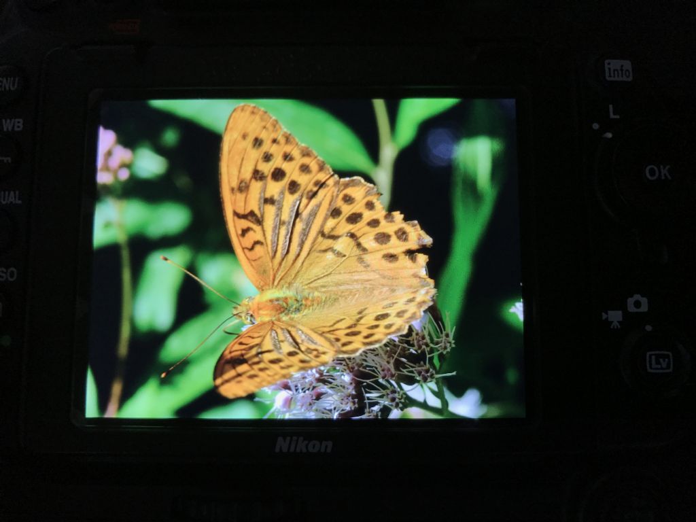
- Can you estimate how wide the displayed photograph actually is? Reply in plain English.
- The estimated width of the displayed photograph is 6.4 centimetres.
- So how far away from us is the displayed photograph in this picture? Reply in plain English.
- Along the camera's viewing axis, the displayed photograph is 13.6 centimetres out.
